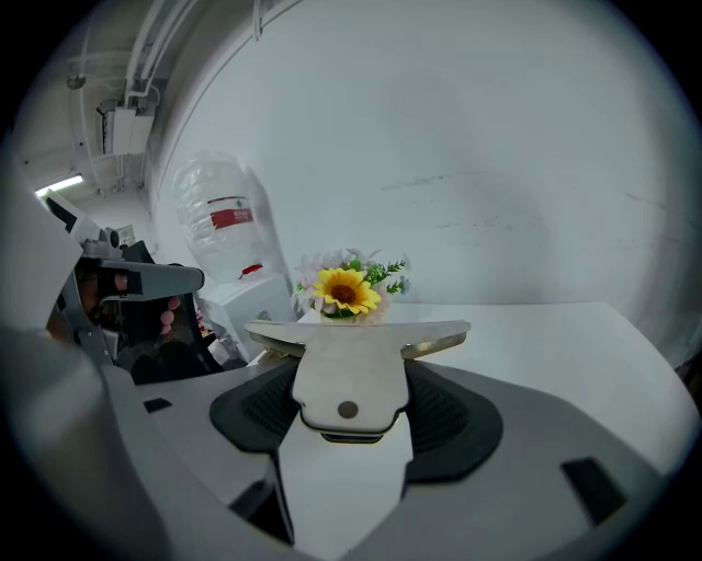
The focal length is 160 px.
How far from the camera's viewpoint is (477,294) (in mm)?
390

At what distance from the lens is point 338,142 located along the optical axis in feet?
1.288

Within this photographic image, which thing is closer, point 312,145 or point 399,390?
point 399,390

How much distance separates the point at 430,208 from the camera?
37.1 cm

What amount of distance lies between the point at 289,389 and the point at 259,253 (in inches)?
25.51

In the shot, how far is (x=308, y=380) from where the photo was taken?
7.6cm

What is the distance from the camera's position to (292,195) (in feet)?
1.702

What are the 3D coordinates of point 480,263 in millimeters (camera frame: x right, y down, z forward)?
(327, -41, 362)

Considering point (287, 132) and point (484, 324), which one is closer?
point (484, 324)

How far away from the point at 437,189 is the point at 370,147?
0.206m

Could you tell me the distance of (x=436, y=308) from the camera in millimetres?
383

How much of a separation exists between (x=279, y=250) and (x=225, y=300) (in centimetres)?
28.5

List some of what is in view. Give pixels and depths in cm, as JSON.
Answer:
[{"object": "squeegee", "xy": [349, 373], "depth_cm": 7.9}]

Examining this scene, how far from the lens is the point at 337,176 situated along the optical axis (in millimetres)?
435

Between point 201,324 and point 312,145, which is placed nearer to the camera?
point 312,145

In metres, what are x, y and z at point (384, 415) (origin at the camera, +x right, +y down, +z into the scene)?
(0.014, 0.063, 0.063)

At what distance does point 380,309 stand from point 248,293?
0.480m

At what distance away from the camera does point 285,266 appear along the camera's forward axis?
65.8 centimetres
